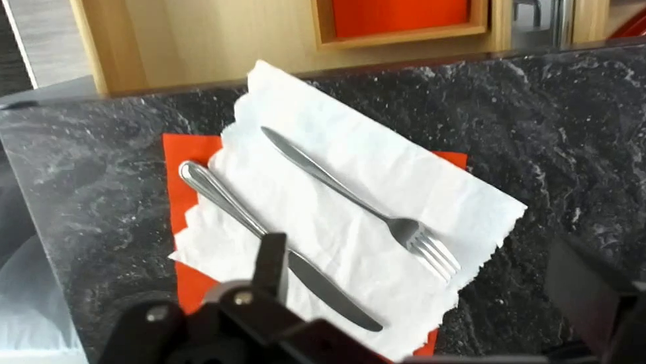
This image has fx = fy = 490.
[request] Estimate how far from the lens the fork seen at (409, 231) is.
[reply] 40.8 cm.
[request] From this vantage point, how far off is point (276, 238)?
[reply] 14.7 cm.
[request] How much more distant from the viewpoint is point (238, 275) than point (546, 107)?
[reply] 8.1 cm.
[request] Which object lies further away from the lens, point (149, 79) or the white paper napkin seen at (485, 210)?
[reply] Point (149, 79).
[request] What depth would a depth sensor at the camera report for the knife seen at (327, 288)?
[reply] 43.7 cm.
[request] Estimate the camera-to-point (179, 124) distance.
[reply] 39.6 cm.
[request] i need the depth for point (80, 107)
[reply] 40.3 cm.
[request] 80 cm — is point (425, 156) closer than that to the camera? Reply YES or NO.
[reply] YES.
